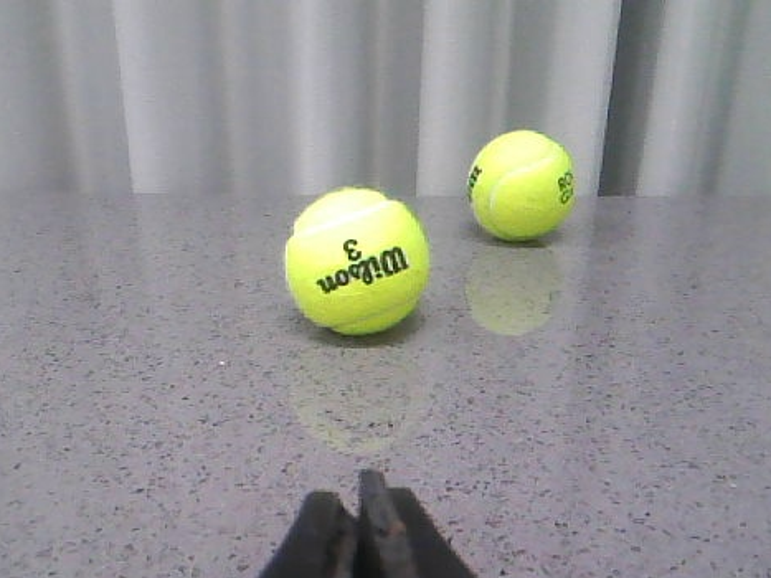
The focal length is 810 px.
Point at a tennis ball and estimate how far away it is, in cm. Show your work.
Position in the image: (359, 251)
Edge pixels: (357, 189), (357, 334)
Apparent span = 334 - 189 = 145 px
Actual span: about 6.7 cm
Depth = focal length * actual span / apparent span = 810 * 6.7 / 145 = 37.4 cm
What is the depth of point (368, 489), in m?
0.117
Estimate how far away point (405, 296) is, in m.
0.372
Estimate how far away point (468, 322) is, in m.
0.404
